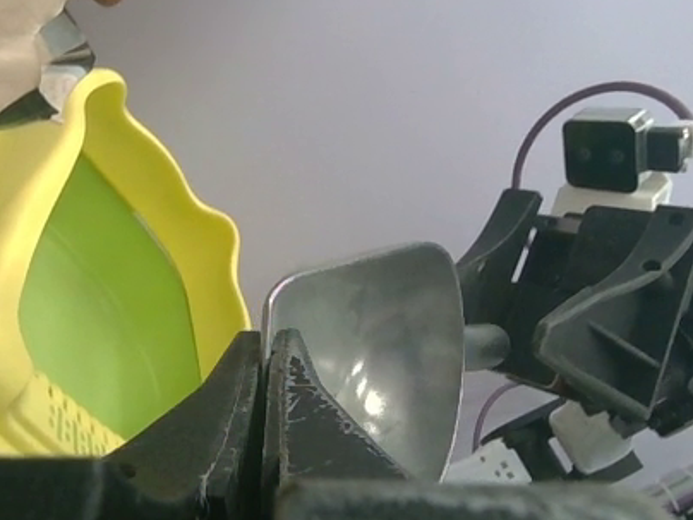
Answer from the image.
How far into the scene is pixel (664, 45), counting from the camera? Roughly is fine.
Answer:
Approximately 0.79m.
How far into the scene is pixel (537, 50), counting from the camera? Roughly is fine.
Answer:
Approximately 0.80m.
How far into the scene is pixel (328, 337), counting from the camera? Roughly is fine.
Answer:
Approximately 0.18m.
How far into the scene is pixel (59, 247), counting from the camera? Roughly is fine.
Answer:
Approximately 0.62m.
How far into the scene is pixel (515, 361), counting from the camera? Roughly is fine.
Answer:
Approximately 0.35m.
